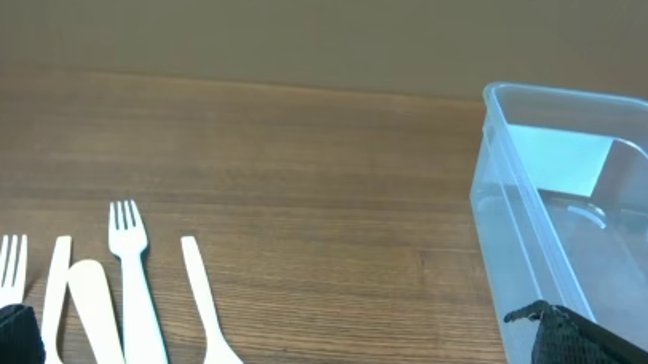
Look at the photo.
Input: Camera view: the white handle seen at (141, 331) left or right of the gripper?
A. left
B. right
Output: A.
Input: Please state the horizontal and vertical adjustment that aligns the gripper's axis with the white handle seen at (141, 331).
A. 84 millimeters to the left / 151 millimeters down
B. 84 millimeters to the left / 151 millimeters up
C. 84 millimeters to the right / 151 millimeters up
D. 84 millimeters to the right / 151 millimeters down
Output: A.
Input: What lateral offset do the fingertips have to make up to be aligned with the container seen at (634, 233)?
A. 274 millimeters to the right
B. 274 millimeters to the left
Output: A.
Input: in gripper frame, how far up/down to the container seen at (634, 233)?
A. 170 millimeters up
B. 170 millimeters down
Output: B.
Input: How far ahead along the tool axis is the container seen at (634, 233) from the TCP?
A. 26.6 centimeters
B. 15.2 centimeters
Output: A.
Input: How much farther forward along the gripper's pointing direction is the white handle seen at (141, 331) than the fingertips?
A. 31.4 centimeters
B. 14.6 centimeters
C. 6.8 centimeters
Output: B.
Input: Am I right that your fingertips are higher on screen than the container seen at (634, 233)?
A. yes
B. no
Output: B.
